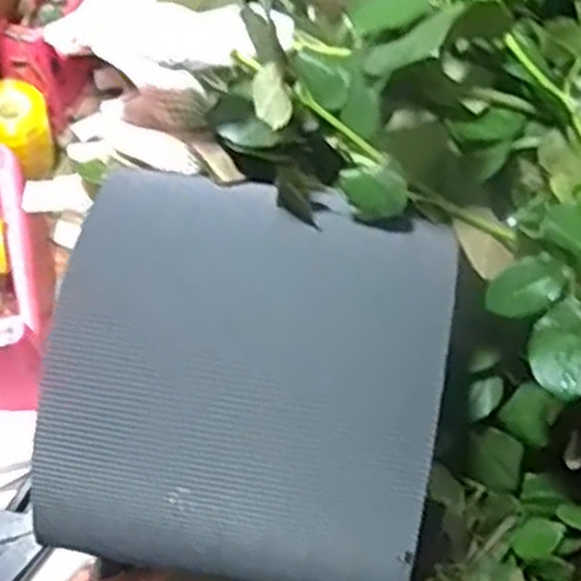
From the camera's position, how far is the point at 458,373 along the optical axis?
1.795 feet

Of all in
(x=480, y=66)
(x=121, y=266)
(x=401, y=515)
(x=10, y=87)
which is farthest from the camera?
(x=10, y=87)

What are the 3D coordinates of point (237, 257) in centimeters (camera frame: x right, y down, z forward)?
(-3.1, -1.9, 50.0)

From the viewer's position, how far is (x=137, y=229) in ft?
1.64

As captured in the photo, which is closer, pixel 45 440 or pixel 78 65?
pixel 45 440

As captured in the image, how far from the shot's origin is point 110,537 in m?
0.45

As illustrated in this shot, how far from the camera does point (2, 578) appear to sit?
2.005 ft

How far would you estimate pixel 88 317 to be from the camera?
47.6 centimetres

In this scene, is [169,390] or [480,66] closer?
[169,390]

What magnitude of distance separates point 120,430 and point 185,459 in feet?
0.13

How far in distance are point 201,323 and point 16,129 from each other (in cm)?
36.1

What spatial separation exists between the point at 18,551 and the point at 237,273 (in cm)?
29.8

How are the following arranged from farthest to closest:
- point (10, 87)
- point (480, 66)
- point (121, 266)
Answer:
point (10, 87), point (480, 66), point (121, 266)

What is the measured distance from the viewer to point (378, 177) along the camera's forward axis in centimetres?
47.4

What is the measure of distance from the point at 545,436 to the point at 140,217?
11.21 inches

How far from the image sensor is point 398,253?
1.587 feet

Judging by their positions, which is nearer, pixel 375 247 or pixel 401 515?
pixel 401 515

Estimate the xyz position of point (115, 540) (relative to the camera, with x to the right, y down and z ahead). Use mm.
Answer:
(-97, 139, 454)

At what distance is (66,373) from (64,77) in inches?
17.59

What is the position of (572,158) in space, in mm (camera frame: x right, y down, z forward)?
(168, -77, 529)

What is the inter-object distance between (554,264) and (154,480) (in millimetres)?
252

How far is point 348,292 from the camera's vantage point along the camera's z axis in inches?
19.10

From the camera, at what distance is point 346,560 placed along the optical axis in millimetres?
449
